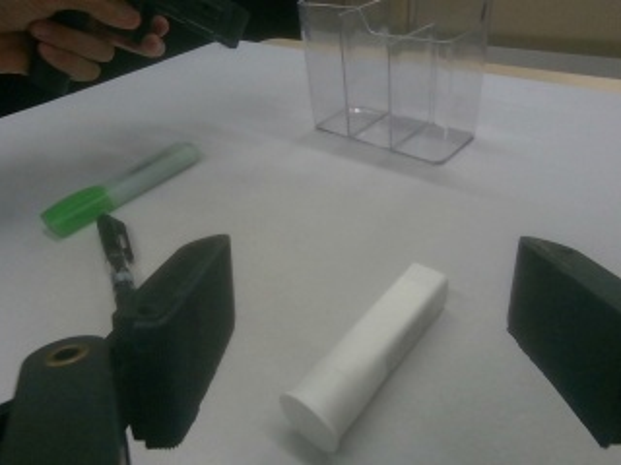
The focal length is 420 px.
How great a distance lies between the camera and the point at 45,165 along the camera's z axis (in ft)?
1.24

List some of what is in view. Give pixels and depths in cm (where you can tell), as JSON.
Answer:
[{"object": "white stick", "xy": [369, 353], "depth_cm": 16.0}, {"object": "clear box", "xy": [394, 76]}]

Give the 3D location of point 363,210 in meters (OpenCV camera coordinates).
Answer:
(0.035, -0.014, 0.272)

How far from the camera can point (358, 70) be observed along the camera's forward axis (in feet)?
1.00

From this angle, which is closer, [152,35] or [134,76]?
[152,35]

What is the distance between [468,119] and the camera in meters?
0.31

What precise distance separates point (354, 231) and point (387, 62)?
0.396 feet

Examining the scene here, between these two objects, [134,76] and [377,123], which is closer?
[377,123]

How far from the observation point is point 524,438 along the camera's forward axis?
149mm

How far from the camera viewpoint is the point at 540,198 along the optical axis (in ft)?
0.85

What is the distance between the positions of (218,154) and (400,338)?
0.25m

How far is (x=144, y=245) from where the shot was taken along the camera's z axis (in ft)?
0.89

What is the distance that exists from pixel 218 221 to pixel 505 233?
17.8cm

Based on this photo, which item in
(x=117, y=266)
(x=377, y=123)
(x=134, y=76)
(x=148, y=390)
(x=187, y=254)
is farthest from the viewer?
(x=134, y=76)

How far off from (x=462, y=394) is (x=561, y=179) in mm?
182

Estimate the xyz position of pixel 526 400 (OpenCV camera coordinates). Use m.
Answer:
(0.085, 0.066, 0.160)

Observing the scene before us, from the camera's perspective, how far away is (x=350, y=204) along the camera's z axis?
0.28 metres

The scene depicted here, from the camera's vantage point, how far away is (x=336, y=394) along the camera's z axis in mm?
148
